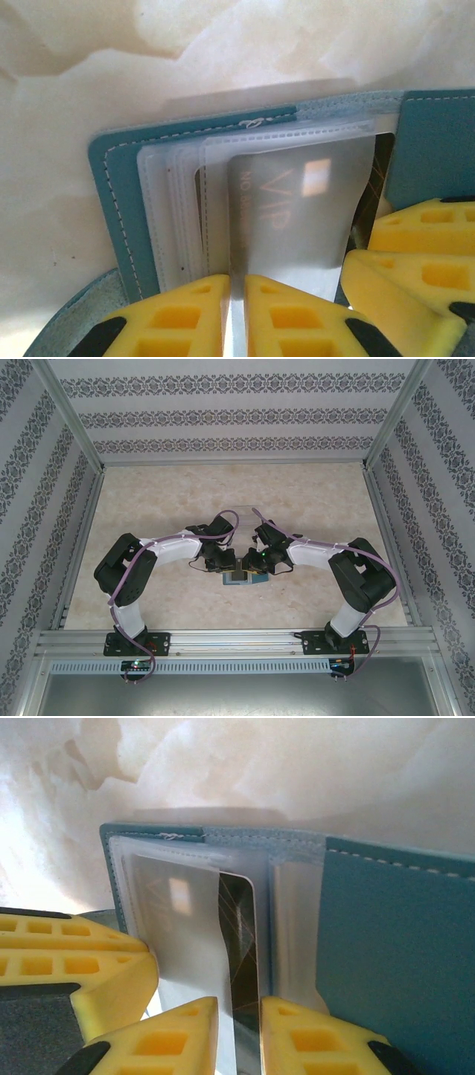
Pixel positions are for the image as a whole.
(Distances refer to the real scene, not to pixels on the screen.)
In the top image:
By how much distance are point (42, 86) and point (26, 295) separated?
0.056 meters

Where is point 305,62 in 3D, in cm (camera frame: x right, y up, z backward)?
(2.1, 3.5, -8.5)

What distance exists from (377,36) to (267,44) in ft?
0.134

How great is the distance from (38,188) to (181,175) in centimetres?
3.4

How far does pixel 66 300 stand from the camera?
85 millimetres

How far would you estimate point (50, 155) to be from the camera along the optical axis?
6.8 centimetres

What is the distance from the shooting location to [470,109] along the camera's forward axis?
0.328 ft

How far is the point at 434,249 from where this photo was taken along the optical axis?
0.321ft

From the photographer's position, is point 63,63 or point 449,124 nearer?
point 63,63

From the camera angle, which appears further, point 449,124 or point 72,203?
point 449,124

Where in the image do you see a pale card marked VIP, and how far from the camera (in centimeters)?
(296, 215), 9.0 centimeters

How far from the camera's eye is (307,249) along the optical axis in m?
0.099

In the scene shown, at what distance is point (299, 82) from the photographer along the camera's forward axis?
0.287ft

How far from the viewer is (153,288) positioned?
0.088 m

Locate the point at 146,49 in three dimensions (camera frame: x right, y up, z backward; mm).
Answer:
(-20, 30, -67)

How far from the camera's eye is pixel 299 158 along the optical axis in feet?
0.267

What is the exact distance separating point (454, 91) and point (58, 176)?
12.5cm
